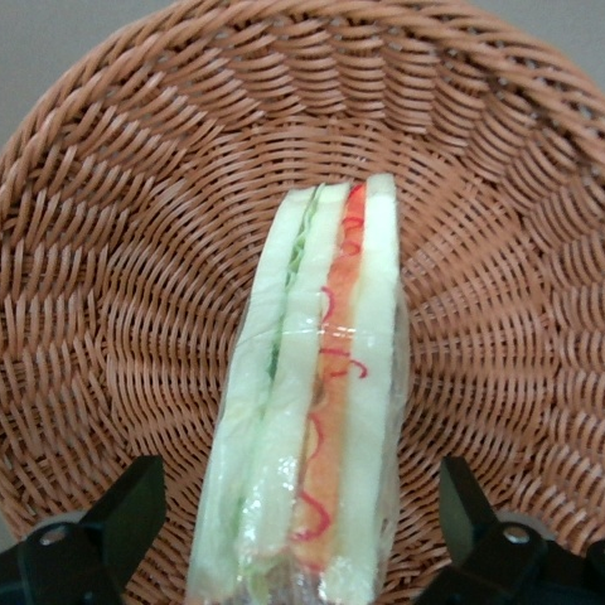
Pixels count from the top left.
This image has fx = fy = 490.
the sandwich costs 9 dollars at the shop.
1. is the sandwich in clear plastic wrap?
yes, it is
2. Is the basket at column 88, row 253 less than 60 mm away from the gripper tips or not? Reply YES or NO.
NO
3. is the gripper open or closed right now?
the gripper is open.
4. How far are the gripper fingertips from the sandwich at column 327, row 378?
39 mm
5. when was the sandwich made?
can't tell from the photo
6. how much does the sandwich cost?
9 dollars
